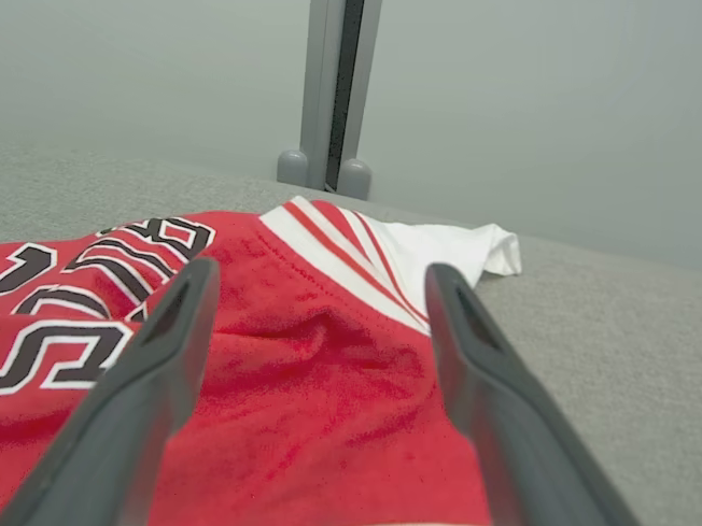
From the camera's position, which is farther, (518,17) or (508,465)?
(518,17)

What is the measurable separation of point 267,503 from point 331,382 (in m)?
0.04

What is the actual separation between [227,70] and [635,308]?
18.98 inches

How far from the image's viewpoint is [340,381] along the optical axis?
0.18 m

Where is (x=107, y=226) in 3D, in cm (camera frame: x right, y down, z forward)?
(-13.5, -2.0, 28.6)

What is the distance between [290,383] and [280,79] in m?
0.48

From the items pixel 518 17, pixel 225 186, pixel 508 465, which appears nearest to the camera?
pixel 508 465

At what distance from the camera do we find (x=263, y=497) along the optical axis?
0.16 m

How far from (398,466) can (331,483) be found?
0.075 feet

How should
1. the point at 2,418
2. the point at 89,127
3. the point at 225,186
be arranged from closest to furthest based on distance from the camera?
the point at 2,418, the point at 225,186, the point at 89,127

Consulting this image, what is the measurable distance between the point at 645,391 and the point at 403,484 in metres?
0.13

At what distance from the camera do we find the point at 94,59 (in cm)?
60.7

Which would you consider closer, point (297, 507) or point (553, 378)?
point (297, 507)

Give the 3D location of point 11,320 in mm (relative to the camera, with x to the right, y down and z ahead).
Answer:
(-111, 19, 168)

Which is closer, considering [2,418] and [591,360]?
[2,418]

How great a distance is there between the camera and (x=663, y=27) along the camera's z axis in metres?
0.50

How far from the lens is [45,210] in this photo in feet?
0.96

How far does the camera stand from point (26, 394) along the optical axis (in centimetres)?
15.4

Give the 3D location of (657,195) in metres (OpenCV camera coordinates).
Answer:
(0.333, -0.074, 0.590)

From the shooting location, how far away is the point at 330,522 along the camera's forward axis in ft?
0.52

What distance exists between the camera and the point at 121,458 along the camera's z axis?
2.60 inches

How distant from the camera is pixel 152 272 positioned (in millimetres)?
212

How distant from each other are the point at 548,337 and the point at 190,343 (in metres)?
0.21
